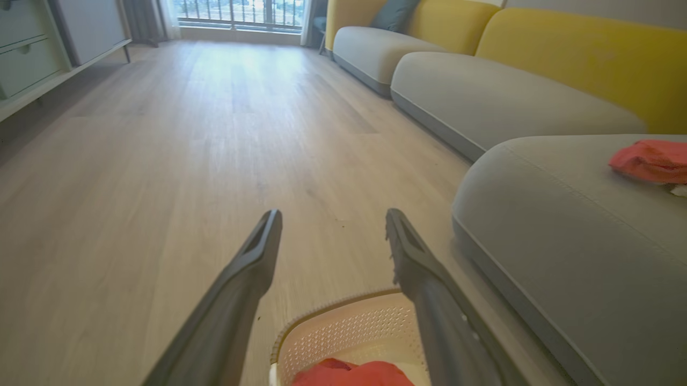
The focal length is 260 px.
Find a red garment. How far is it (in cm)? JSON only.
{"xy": [333, 373], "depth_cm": 43.3}
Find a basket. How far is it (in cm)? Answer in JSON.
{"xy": [358, 331], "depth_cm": 49.6}
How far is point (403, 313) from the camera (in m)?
0.500
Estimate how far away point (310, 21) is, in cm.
331.9
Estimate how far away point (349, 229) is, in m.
0.815
